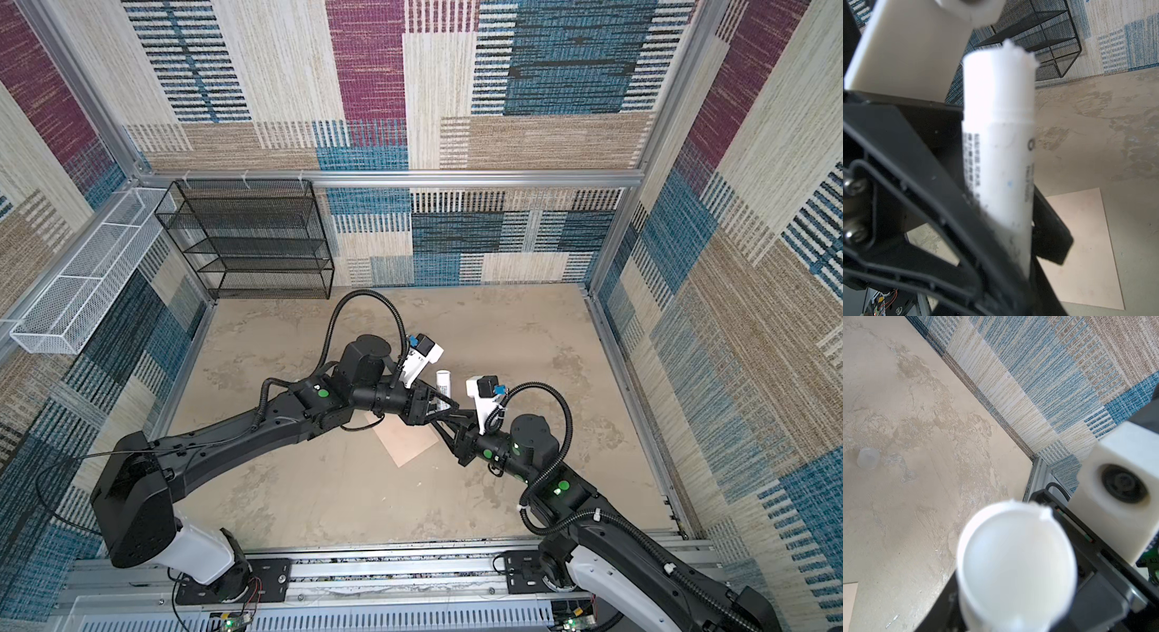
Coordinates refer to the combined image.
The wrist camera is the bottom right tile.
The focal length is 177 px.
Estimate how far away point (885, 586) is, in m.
0.237
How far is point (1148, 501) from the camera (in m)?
0.073
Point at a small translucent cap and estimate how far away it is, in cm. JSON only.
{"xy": [867, 458], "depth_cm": 28.0}
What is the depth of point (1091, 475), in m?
0.093
